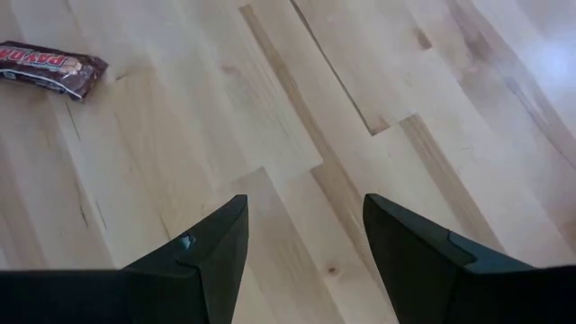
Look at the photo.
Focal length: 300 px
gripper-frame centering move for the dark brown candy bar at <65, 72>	left 18.2 cm / up 4.0 cm
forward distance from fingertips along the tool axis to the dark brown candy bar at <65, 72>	13.7 cm
